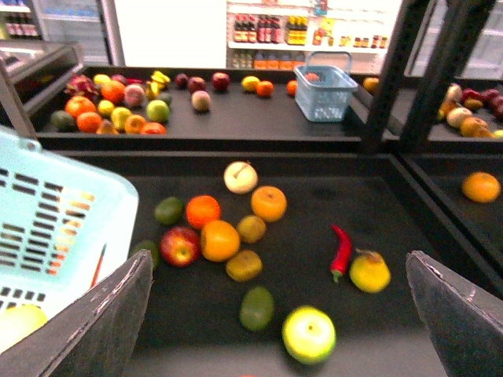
Q: The yellow-green apple within 20 cm of the fingers' ends? Reply YES or NO.
A: NO
